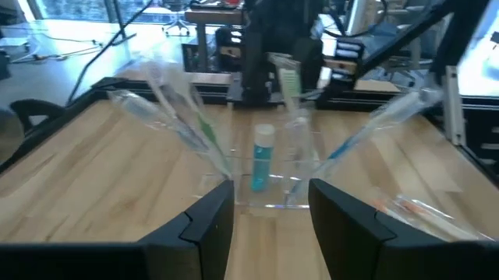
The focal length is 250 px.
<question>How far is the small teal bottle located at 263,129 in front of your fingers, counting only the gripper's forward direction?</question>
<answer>About 7.3 inches.</answer>
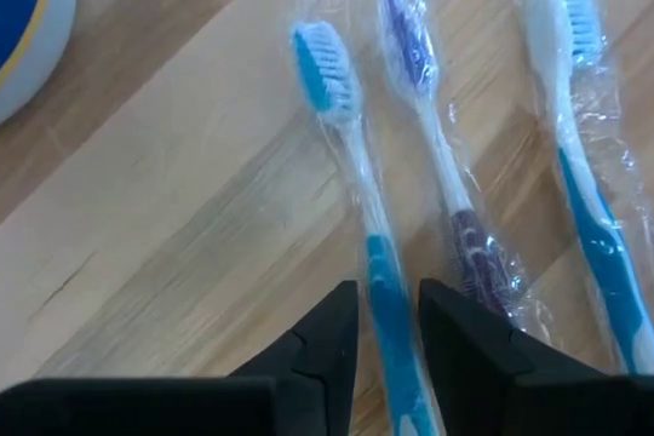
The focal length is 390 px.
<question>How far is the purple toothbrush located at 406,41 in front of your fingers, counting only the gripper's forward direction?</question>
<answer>About 1.4 inches.</answer>
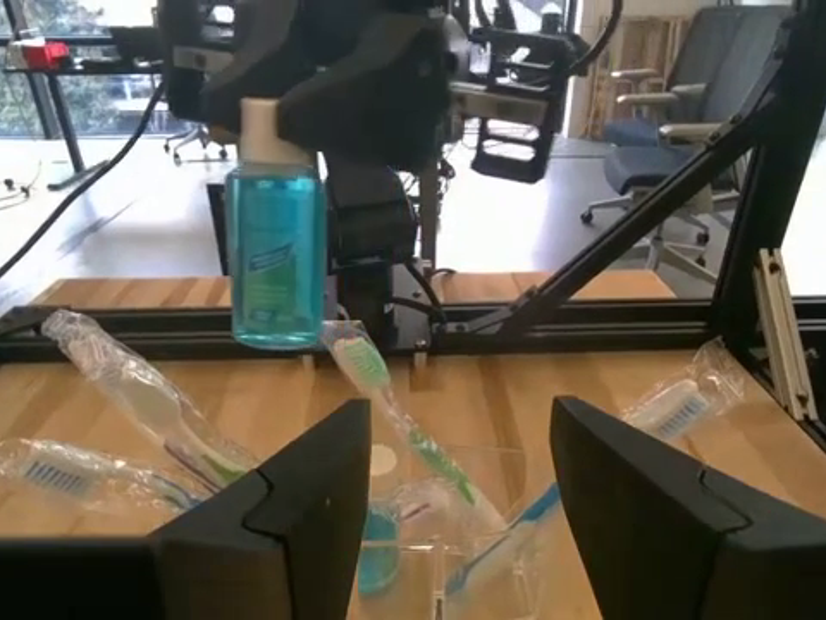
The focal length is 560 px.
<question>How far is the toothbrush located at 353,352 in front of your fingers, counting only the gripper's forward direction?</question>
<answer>About 5.0 inches.</answer>
